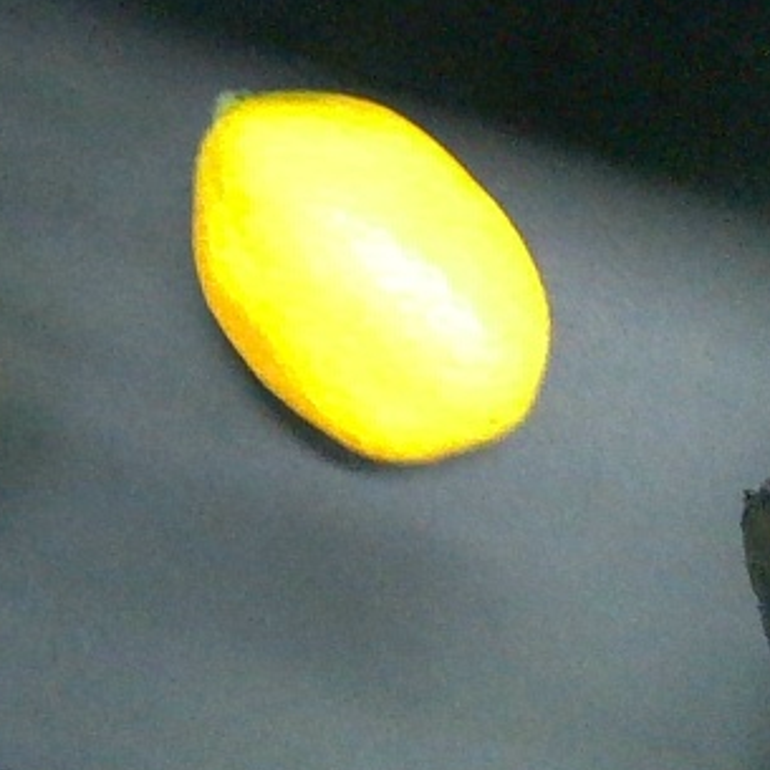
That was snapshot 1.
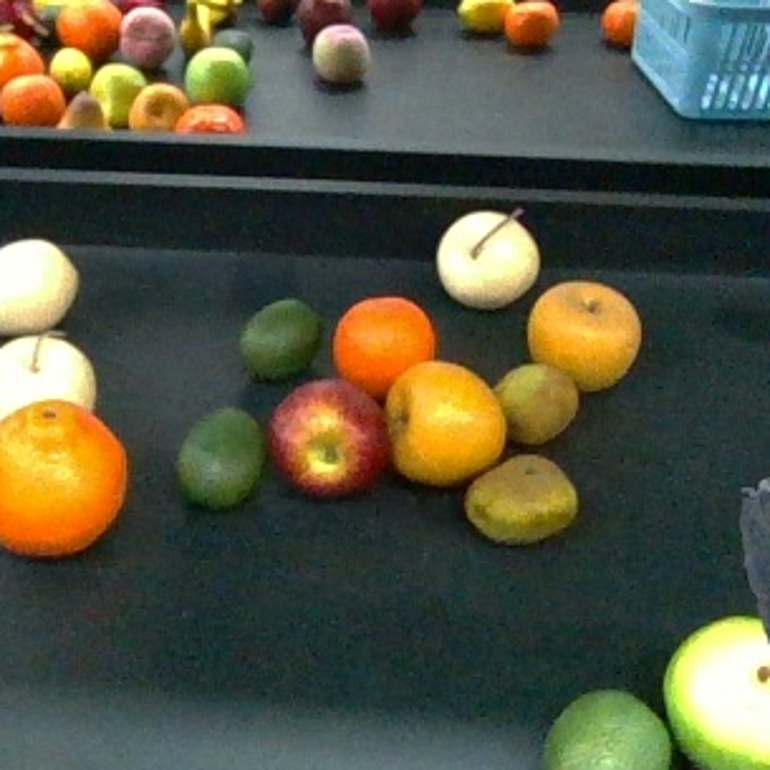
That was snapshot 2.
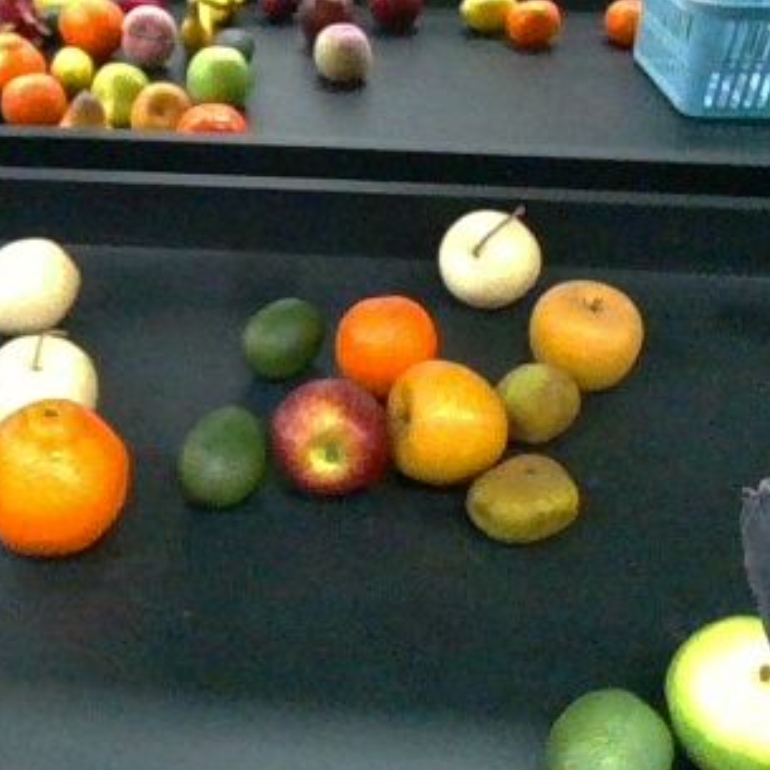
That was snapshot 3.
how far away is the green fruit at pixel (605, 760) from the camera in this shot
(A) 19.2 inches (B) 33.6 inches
(A)
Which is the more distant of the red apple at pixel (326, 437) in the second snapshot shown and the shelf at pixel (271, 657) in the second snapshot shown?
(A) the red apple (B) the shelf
(A)
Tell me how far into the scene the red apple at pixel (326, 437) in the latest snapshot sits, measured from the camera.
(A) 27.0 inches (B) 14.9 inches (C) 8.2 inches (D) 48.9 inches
(A)
